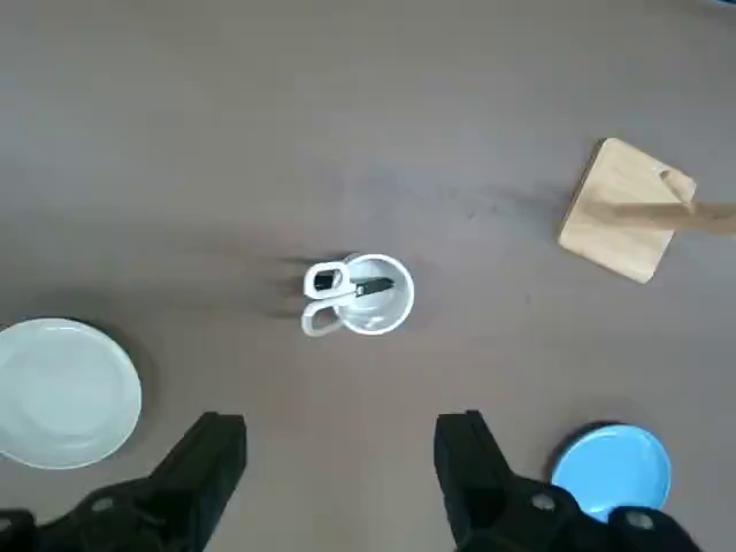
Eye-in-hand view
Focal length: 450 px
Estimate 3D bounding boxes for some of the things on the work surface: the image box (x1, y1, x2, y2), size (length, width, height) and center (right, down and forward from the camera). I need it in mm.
white mug: [301, 254, 414, 337], [132, 95, 94], [-14, 19, 551] mm

